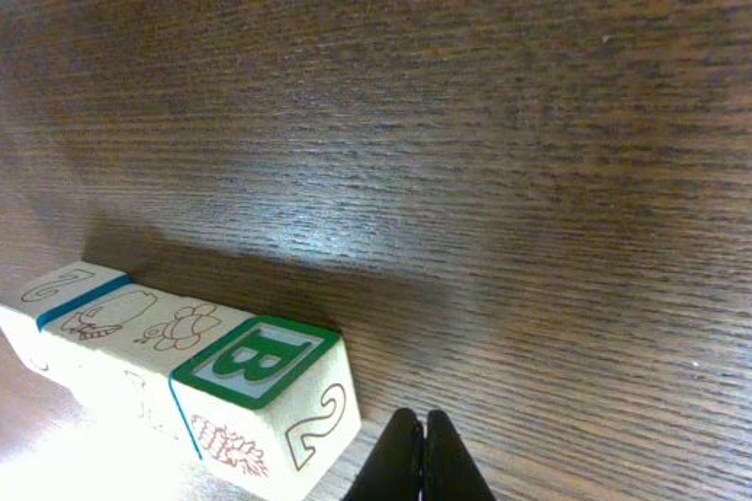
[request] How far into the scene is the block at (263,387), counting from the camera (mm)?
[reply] 103 millimetres
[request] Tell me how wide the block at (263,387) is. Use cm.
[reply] 4.2 centimetres
